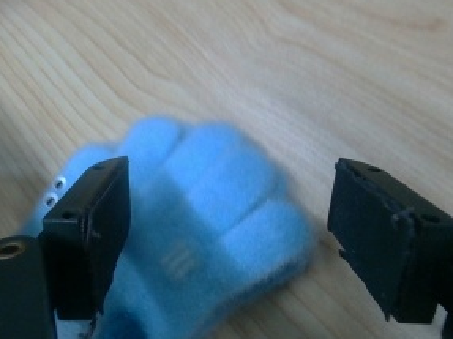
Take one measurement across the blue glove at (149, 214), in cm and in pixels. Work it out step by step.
Physical size ≈ 6.7 cm
Edges: (118, 147), (206, 333)
Size in the image = sqrt((206 - 118)^2 + (333 - 147)^2) = 206 px
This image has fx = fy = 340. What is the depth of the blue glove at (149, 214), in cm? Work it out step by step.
Distance = focal length * physical size / size in the image = 340 * 6.7 / 206 = 11.1 cm
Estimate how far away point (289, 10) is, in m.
0.158
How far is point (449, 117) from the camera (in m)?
0.124
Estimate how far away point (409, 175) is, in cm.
11.8
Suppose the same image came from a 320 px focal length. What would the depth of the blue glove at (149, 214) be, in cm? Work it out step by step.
Distance = focal length * physical size / size in the image = 320 * 6.7 / 206 = 10.4 cm
